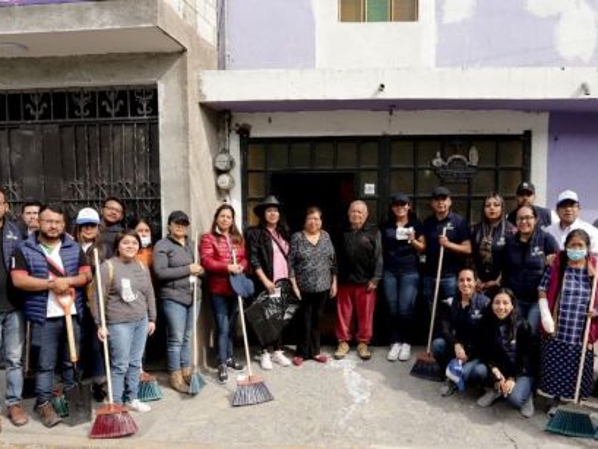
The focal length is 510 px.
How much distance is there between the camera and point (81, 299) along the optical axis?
433cm

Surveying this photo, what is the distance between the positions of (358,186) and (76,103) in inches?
127

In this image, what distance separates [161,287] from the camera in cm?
478

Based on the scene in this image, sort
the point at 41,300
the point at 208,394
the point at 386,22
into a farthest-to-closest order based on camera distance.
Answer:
the point at 386,22 > the point at 208,394 > the point at 41,300

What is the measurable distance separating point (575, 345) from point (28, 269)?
14.5ft

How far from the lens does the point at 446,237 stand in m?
5.21

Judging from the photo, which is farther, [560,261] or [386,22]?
[386,22]

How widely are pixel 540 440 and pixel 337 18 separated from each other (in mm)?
4641

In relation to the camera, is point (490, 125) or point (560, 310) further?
point (490, 125)

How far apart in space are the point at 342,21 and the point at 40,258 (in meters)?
4.10

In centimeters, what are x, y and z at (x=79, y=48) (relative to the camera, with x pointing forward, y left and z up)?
(493, 211, 168)

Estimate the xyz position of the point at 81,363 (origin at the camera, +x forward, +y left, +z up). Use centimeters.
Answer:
(492, 209, -133)

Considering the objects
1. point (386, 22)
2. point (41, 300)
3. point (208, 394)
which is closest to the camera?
point (41, 300)

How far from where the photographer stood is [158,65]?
5033 millimetres

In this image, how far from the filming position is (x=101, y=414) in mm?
4011

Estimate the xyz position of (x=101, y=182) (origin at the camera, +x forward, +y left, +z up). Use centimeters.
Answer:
(541, 208, 45)

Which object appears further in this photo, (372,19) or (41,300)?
(372,19)

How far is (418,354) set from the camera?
5530 millimetres

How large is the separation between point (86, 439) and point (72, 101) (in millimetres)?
3361

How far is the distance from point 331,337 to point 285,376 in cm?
115

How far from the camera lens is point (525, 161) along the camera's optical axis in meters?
5.91

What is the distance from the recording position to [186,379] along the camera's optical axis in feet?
16.3

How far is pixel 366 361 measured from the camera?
213 inches
